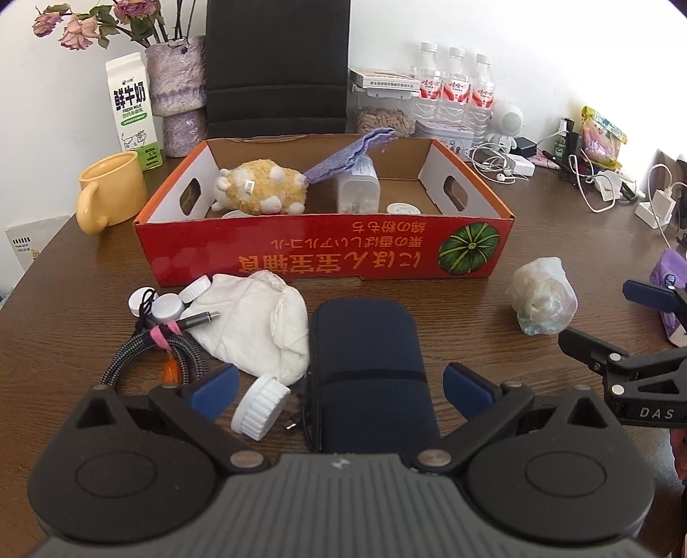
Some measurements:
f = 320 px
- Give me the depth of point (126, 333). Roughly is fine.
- Roughly 225 millimetres.
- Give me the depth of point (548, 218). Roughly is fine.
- Roughly 411 millimetres.
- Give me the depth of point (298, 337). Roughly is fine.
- Roughly 213 millimetres.
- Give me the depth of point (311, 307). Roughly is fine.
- Roughly 257 millimetres.
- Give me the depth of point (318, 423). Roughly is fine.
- Roughly 163 millimetres.
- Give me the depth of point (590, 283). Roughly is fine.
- Roughly 301 millimetres.
